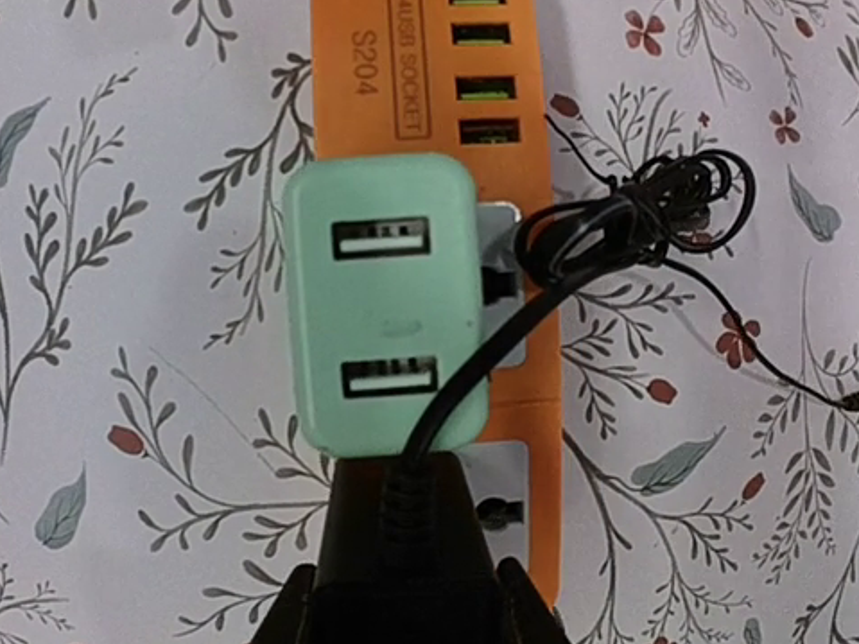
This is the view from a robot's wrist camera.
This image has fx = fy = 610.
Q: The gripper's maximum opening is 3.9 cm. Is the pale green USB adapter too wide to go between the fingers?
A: no
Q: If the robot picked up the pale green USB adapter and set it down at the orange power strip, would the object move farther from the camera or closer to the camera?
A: farther
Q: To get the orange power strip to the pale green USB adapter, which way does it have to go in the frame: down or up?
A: down
